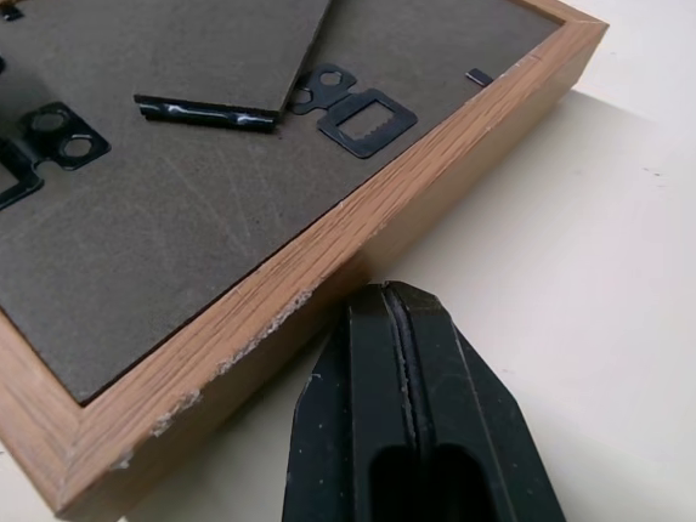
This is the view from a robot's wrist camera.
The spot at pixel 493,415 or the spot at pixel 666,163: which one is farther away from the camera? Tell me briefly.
Probably the spot at pixel 666,163.

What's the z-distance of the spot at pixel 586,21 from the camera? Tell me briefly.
The spot at pixel 586,21 sits about 136 millimeters away.

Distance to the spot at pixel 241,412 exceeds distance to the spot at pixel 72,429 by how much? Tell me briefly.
by 32 millimeters

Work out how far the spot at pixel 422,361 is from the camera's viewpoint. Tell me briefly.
Somewhere near 67 millimeters.

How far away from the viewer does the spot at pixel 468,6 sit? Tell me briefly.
Somewhere near 139 millimeters.

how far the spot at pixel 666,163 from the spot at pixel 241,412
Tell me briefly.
roughly 140 millimeters

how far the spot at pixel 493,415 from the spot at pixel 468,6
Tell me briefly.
Estimated: 122 millimeters.

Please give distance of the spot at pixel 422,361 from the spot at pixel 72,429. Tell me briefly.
Straight line: 48 millimeters.

